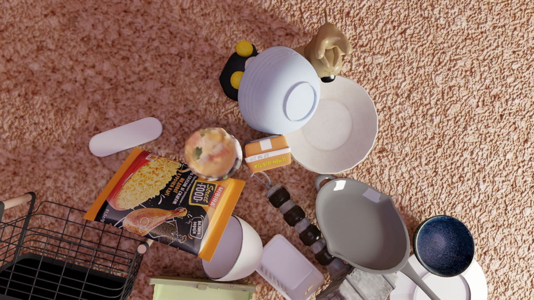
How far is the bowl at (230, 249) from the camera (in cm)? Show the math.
Edge pixels: (247, 222), (211, 279)
Real size ≈ 12.1 cm
Size in pixels = √((247 - 211)² + (279 - 222)²) = 67 px
Focal length ≈ 380 px
Distance = focal length · real size / size in pixels = 380 · 12.1 / 67 = 68.6 cm
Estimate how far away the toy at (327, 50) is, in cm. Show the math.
Edge pixels: (324, 9), (329, 82)
Real size ≈ 13.1 cm
Size in pixels = √((329 - 324)² + (82 - 9)²) = 73 px
Distance = focal length · real size / size in pixels = 380 · 13.1 / 73 = 68.2 cm
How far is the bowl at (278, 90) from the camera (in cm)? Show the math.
Edge pixels: (278, 46), (278, 134)
Real size ≈ 14.6 cm
Size in pixels = 134 - 46 = 88 px
Distance = focal length · real size / size in pixels = 380 · 14.6 / 88 = 63.0 cm
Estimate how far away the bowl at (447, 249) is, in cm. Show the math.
Edge pixels: (412, 245), (474, 245)
Real size ≈ 12.1 cm
Size in pixels = 474 - 412 = 62 px
Distance = focal length · real size / size in pixels = 380 · 12.1 / 62 = 74.2 cm
